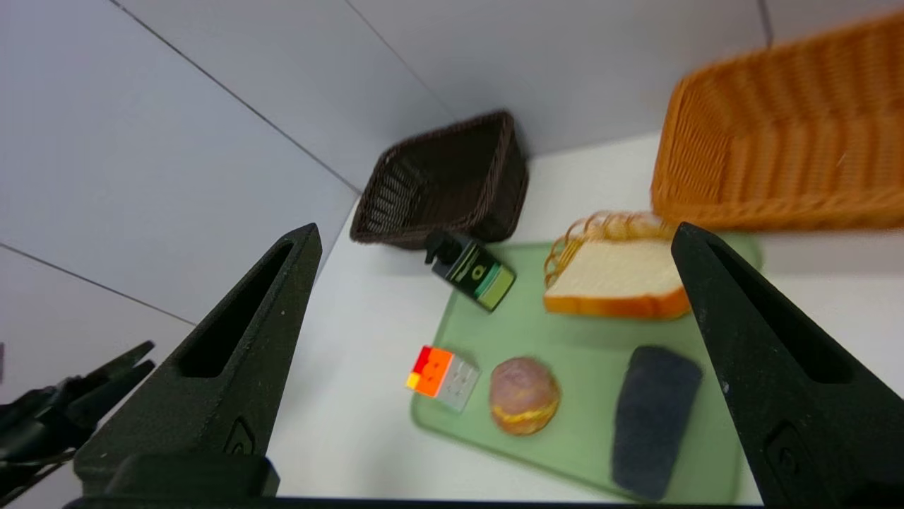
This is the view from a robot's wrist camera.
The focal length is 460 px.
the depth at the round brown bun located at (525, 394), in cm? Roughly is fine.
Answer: About 45 cm
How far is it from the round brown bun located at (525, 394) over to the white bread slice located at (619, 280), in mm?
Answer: About 143 mm
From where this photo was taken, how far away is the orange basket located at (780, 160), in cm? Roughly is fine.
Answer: About 45 cm
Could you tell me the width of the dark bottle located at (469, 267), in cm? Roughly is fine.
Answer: About 6 cm
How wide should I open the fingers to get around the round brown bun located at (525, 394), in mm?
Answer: About 71 mm
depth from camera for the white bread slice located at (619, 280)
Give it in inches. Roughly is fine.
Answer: About 16 in
